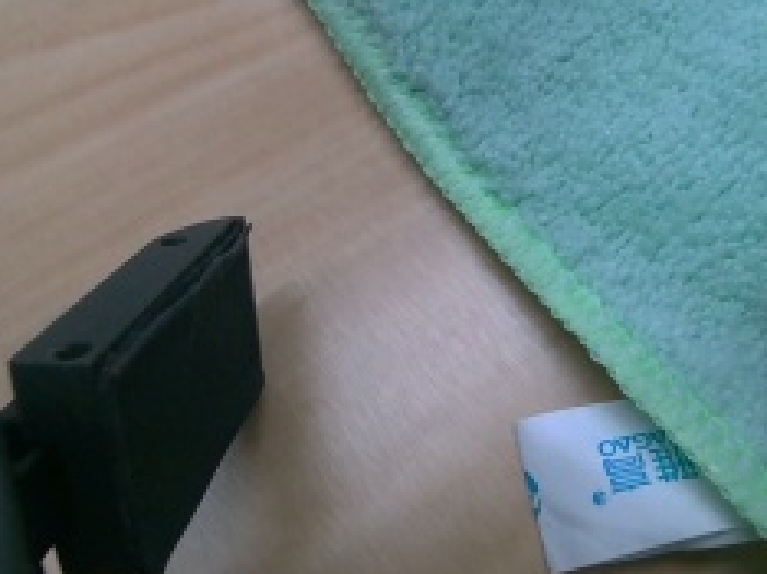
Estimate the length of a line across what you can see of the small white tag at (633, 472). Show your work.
True size ≈ 2.1 cm
Edge pixels: (622, 400), (647, 555)
Apparent size = √((647 − 622)² + (555 − 400)²) = 157 px
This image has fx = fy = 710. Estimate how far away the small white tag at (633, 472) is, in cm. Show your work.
Distance from the camera = focal length × true size / apparent size = 710 × 2.1 / 157 = 9.5 cm
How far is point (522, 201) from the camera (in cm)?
9.9
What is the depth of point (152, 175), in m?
0.114
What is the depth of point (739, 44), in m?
0.110
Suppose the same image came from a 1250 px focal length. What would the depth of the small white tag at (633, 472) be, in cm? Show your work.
Distance from the camera = focal length × true size / apparent size = 1250 × 2.1 / 157 = 16.7 cm
